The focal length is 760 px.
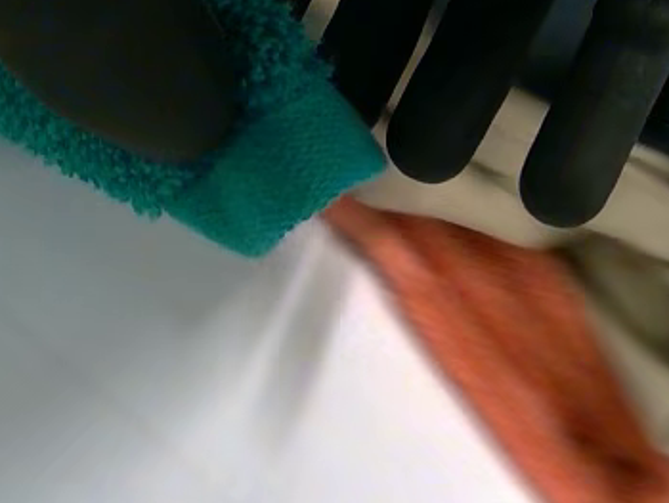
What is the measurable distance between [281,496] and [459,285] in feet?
0.303

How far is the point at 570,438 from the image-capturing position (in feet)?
0.830

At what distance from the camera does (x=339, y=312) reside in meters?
0.231

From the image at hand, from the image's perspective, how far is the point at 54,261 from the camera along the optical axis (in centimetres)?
16.9

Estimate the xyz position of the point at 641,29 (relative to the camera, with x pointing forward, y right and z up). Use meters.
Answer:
(0.117, 0.049, 0.035)

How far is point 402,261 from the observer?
240 millimetres

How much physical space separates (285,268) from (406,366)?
5.2 cm

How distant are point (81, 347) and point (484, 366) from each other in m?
0.133

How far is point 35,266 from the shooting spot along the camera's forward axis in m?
0.165

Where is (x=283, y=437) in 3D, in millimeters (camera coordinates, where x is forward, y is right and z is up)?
(194, -13, -47)

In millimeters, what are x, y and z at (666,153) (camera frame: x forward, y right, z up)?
(198, 88, 26)

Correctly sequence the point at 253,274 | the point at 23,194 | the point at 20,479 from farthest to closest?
the point at 253,274, the point at 23,194, the point at 20,479

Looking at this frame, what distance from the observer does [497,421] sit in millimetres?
249

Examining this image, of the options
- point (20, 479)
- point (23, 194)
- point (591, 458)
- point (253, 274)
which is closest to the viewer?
point (20, 479)

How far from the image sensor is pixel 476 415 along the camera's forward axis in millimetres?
252

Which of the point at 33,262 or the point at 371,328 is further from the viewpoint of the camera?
the point at 371,328

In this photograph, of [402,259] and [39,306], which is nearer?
[39,306]

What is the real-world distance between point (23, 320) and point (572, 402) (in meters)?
0.176

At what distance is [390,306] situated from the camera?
24.8cm

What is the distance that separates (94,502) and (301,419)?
0.205ft

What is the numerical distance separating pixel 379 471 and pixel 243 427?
48mm

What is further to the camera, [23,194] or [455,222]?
[455,222]

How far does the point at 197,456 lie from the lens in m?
0.173
